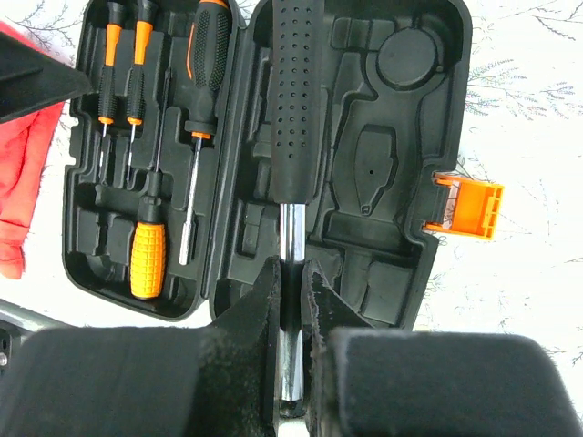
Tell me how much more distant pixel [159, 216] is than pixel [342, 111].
about 50 mm

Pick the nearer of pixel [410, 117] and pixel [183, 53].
pixel [410, 117]

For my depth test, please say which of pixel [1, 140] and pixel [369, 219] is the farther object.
pixel [1, 140]

